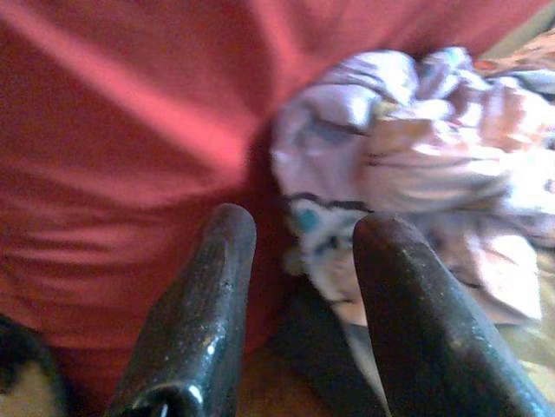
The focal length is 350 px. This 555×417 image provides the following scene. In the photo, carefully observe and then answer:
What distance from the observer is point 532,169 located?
28.8cm

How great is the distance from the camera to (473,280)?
322 mm

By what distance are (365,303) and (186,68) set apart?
173 mm

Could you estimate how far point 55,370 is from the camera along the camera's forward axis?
1.263 feet

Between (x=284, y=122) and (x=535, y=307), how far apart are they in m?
0.305

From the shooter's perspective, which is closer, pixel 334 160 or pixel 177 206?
pixel 177 206

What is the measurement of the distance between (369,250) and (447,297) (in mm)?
28

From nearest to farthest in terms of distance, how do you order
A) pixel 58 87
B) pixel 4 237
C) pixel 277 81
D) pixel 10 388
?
pixel 58 87
pixel 4 237
pixel 277 81
pixel 10 388

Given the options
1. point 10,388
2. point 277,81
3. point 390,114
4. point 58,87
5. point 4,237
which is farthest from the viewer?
point 10,388

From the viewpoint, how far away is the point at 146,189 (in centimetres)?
27.2

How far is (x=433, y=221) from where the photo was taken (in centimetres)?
33.0

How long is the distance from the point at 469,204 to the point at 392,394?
26.6cm

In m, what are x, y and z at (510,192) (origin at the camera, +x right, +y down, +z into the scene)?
(0.197, -0.013, 0.294)

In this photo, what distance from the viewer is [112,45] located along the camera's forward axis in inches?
6.50

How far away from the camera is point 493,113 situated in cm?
34.5

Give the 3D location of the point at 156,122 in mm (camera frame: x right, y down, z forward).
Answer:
(-77, -54, 220)

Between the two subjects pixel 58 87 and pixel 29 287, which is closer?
pixel 58 87

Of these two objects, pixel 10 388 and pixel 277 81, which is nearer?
pixel 277 81

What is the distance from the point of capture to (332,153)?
1.192 feet

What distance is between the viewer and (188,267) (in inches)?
2.76

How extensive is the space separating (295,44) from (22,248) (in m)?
0.254

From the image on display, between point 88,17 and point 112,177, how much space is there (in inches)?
4.52

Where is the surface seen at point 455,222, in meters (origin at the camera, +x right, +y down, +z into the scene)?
(0.165, 0.015, 0.325)
